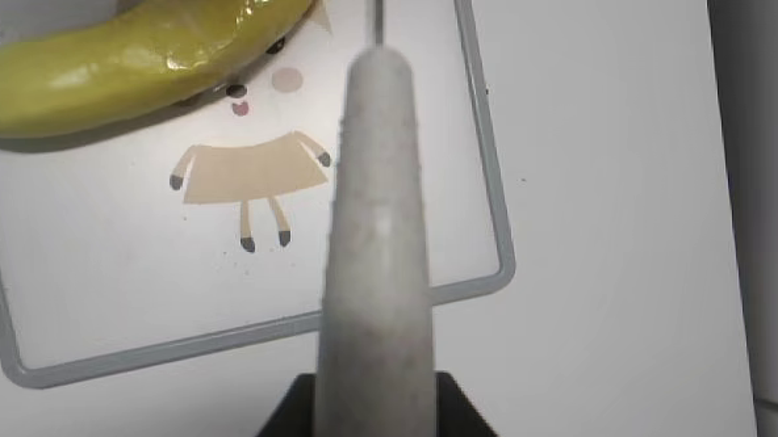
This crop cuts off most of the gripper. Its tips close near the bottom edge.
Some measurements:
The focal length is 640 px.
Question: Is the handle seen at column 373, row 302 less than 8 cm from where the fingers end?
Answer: Yes

